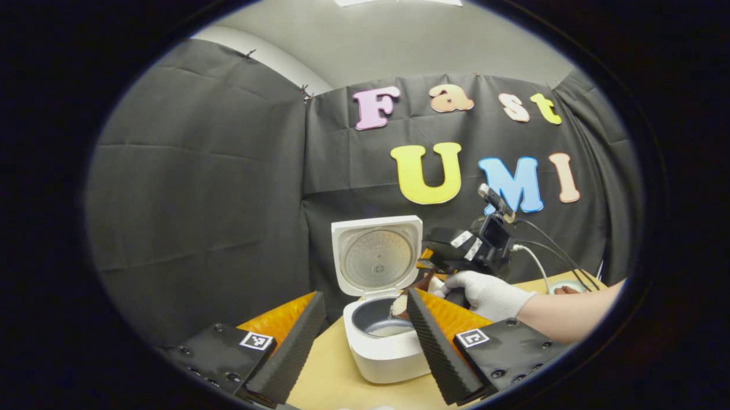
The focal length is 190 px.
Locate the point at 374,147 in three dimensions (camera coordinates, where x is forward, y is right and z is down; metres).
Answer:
(0.985, 0.056, -0.363)

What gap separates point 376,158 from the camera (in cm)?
97.6

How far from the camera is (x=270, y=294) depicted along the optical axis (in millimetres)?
697

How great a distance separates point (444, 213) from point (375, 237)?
1.709 feet

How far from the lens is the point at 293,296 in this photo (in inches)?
32.18

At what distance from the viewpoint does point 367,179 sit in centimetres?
98.0

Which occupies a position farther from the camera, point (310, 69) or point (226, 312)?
point (310, 69)

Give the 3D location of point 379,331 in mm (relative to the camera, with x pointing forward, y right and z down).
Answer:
(471, 47, 460)

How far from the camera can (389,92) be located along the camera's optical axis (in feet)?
3.237

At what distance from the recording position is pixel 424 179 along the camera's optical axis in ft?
2.960

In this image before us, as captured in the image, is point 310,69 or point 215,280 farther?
point 310,69

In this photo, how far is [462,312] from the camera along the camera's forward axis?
0.091 m

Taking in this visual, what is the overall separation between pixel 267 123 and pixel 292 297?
105.4 cm

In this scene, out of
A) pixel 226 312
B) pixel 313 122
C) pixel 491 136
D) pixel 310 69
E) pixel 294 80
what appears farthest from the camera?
pixel 310 69

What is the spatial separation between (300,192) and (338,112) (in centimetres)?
63.7

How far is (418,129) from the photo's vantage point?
92.4cm

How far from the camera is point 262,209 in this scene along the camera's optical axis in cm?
76.6

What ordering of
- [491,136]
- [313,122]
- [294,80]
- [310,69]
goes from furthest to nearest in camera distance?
[310,69] → [294,80] → [313,122] → [491,136]

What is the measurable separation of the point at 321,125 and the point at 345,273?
1026mm

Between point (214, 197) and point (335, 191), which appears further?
point (335, 191)

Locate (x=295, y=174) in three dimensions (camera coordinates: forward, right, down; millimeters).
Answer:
(998, -395, -202)

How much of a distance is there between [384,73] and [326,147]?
2069mm

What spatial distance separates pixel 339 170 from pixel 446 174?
1.887 ft
